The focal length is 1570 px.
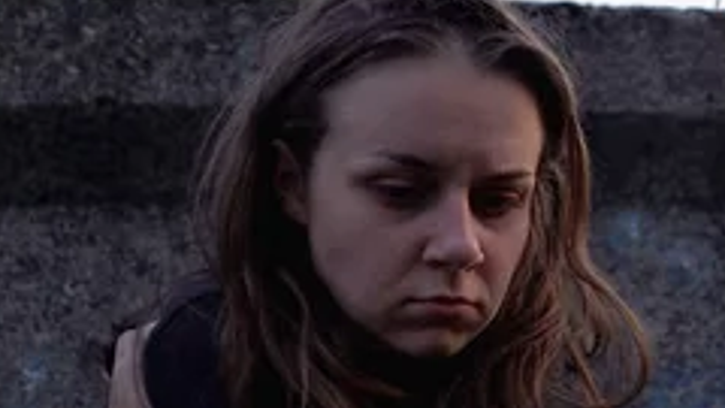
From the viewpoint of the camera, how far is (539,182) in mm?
1618

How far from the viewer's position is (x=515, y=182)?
1.44 meters

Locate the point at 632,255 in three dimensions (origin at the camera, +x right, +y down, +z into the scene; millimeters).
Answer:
(406, 77, 2332)

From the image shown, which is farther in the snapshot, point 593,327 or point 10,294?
point 10,294

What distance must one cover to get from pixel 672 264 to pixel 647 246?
5 cm

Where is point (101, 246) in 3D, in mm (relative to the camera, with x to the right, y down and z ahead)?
(-358, 58, 2196)

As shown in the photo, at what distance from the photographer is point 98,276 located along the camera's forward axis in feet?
7.17

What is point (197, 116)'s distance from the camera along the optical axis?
222cm

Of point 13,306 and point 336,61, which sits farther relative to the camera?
point 13,306

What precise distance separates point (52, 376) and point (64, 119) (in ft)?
1.15

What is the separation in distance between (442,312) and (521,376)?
0.13m

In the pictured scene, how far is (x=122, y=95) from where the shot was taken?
220 cm

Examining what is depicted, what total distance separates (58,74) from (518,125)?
937 mm

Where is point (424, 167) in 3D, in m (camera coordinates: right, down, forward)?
(0.06, -0.03, 1.40)

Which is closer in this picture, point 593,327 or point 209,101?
point 593,327

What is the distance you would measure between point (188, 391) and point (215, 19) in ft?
2.97

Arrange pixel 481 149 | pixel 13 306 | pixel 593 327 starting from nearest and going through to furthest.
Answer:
pixel 481 149, pixel 593 327, pixel 13 306

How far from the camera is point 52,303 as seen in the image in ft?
7.11

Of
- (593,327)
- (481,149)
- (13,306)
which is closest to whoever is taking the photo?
(481,149)

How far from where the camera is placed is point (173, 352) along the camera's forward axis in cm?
148

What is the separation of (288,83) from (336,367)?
0.28 metres

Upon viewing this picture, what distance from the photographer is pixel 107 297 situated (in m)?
2.18

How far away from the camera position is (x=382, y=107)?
4.64ft
